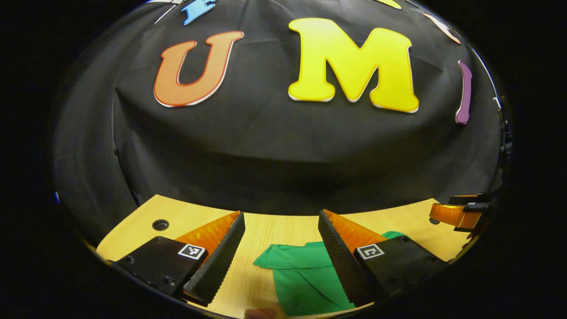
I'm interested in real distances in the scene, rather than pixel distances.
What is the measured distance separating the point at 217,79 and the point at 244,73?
6.6cm

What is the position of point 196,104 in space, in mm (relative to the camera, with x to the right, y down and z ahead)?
(-200, -149, 257)

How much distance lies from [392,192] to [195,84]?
656 millimetres

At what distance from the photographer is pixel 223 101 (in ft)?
0.838

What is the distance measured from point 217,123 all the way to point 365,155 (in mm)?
352

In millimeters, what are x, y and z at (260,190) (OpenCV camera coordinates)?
(-56, 80, 337)

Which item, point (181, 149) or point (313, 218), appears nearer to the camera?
point (181, 149)

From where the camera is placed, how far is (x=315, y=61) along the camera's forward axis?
8.80 inches

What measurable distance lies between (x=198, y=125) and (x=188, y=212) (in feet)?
0.902

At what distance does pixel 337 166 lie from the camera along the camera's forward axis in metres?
0.315

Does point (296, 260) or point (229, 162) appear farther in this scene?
point (229, 162)

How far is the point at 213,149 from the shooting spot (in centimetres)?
29.7

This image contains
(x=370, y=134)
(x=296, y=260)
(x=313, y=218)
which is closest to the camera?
(x=296, y=260)

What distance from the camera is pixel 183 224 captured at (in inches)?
10.41

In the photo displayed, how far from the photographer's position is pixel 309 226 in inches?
12.51

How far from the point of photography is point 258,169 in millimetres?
317

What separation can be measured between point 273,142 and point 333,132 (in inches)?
5.16

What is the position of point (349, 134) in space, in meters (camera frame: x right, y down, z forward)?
(0.148, -0.069, 0.286)

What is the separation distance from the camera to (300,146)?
29.8 centimetres

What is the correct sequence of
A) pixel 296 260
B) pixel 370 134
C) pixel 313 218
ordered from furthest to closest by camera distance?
1. pixel 313 218
2. pixel 370 134
3. pixel 296 260

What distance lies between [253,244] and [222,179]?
7.45 inches

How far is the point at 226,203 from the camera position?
13.93 inches

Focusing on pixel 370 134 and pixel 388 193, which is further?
pixel 388 193
